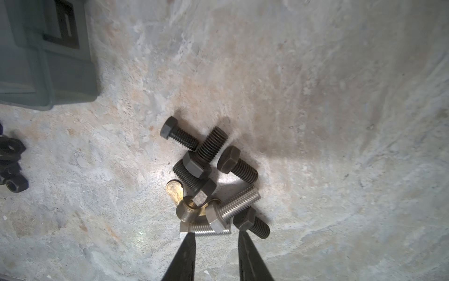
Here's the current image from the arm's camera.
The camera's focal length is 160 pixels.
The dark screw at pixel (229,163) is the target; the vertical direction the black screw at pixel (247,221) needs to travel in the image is up.
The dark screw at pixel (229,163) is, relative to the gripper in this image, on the right.
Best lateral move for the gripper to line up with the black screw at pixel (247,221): right.
